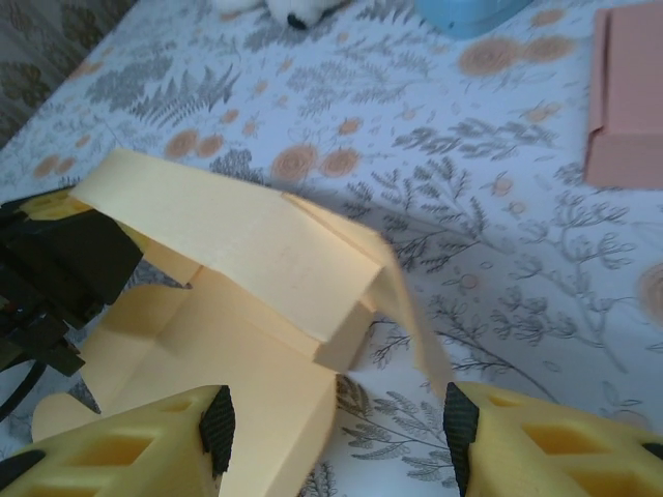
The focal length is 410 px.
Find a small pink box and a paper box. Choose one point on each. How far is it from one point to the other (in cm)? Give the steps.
Small pink box: pixel (625, 147), depth ≈ 19.8 cm
Paper box: pixel (291, 280), depth ≈ 13.4 cm
Offset in the image plane ≈ 16.9 cm
Depth offset = 19.8 - 13.4 = 6.4 cm
Total distance = √(offset in the image plane² + depth offset²) = √(16.9² + 6.4²) = 18.1 cm
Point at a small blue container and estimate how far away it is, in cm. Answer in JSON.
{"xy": [463, 20], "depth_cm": 31.7}
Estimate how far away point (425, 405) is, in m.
0.201
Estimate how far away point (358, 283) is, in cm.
13.5
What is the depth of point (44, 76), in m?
0.648
